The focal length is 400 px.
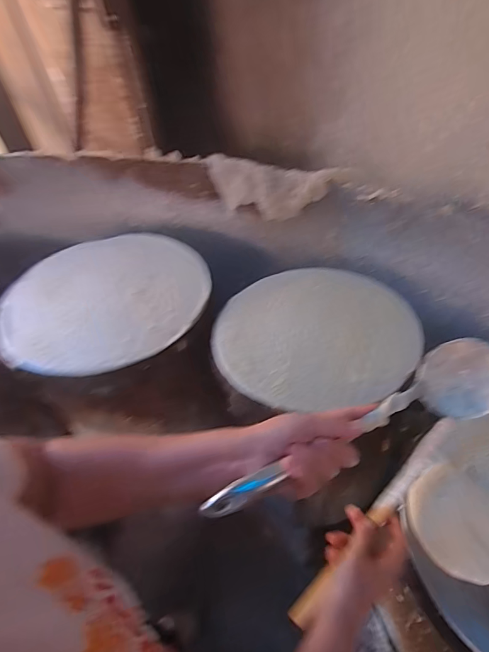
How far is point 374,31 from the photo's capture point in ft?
2.815

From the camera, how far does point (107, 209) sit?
106.2 centimetres

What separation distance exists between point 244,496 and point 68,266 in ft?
2.412

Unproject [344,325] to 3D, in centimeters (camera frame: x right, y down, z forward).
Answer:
(19.2, 0.4, 71.2)

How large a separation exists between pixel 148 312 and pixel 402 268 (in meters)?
0.549

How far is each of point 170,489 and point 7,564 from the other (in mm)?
123

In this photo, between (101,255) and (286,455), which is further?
(101,255)

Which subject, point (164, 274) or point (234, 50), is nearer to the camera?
point (164, 274)

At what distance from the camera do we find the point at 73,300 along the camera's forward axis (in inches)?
33.11

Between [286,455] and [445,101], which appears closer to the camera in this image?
[286,455]

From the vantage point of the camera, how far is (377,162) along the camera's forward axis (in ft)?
3.181

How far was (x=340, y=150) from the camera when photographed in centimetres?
106.3

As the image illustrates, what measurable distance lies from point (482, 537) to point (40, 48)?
1.747 meters

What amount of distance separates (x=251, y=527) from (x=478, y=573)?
2.518 ft

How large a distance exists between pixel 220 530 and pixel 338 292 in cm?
76.1

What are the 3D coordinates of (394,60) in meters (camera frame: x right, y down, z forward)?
(0.325, -0.541, 0.845)

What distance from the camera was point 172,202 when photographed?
1.022 meters

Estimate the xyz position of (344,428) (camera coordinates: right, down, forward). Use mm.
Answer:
(95, 97, 345)

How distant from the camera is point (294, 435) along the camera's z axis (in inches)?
13.31

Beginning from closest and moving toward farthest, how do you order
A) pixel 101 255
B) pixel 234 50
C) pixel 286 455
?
pixel 286 455 → pixel 101 255 → pixel 234 50

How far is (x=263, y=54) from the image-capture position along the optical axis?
1164mm

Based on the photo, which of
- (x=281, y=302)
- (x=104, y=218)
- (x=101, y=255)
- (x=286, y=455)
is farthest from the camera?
(x=104, y=218)

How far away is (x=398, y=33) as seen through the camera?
0.820 metres
